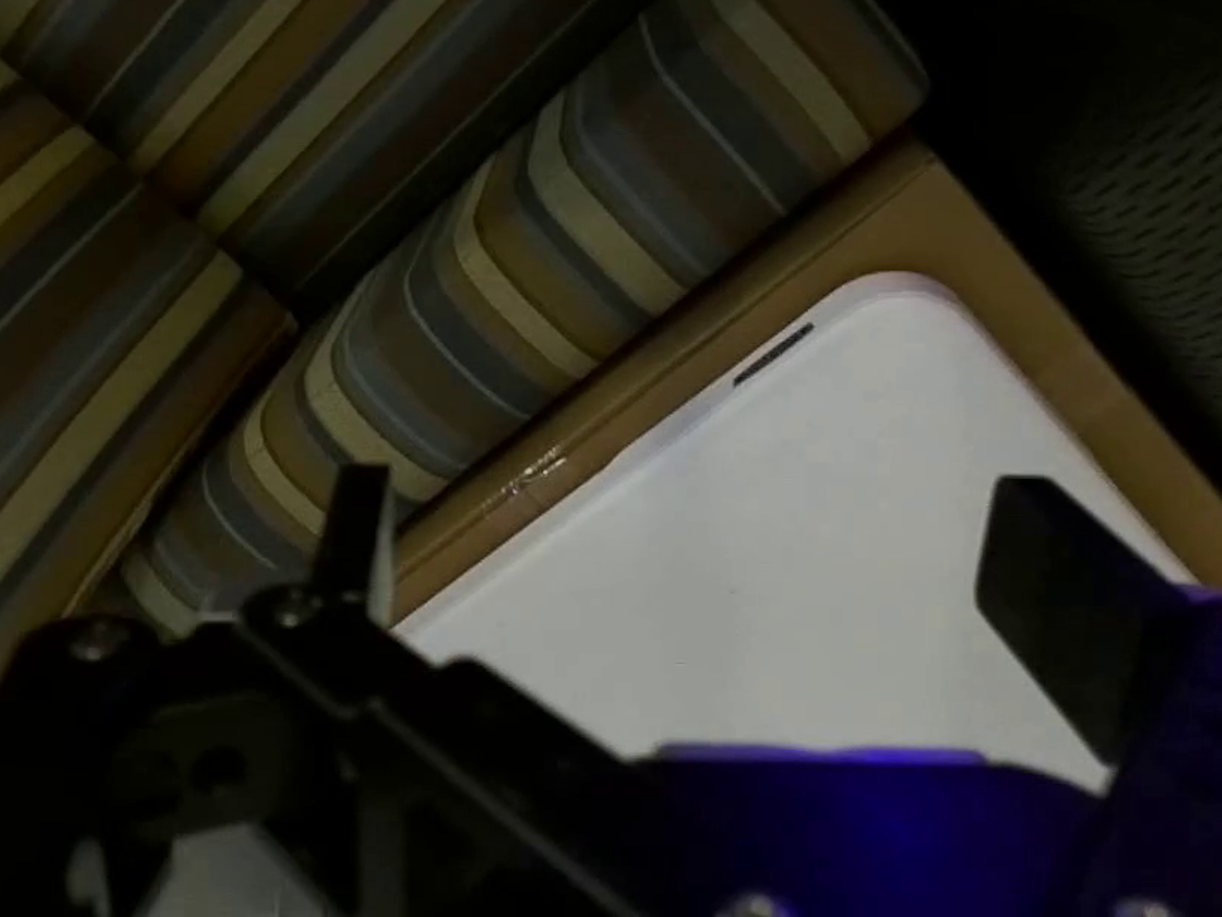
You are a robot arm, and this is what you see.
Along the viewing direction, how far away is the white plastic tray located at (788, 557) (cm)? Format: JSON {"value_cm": 68}
